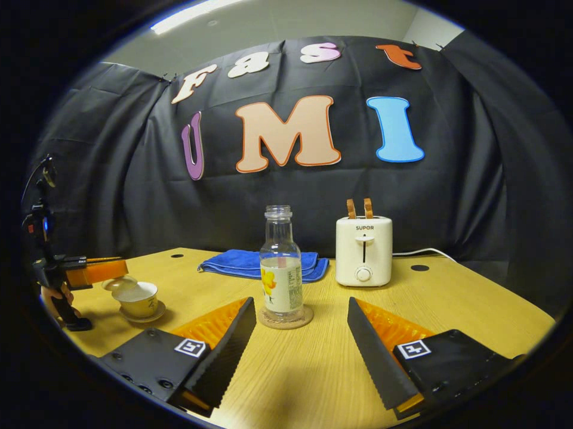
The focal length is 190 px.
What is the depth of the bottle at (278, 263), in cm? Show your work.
Actual size ≈ 4.7 cm
Opposite edges: (260, 264), (300, 262)
Size in the image = √((300 - 260)² + (264 - 262)²) = 40 px
Depth = focal length × actual size / size in the image = 190 × 4.7 / 40 = 22.3 cm
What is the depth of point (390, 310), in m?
0.235
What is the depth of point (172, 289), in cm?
29.9
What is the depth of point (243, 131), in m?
0.542
